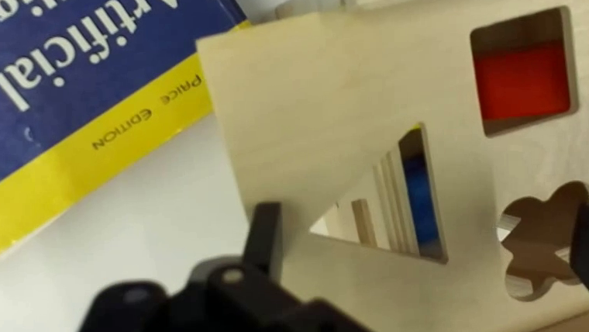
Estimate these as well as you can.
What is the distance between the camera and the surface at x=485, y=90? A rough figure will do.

Approximately 25 centimetres.

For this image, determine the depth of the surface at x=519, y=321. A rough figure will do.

I'd say 20 centimetres.

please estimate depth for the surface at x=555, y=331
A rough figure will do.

Looks like 20 centimetres.

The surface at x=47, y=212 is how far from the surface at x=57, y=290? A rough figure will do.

Best guess: 8 centimetres.

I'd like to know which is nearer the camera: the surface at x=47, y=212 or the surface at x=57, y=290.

Looks like the surface at x=47, y=212.

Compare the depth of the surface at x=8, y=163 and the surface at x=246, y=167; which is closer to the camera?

Pretty sure it's the surface at x=246, y=167.

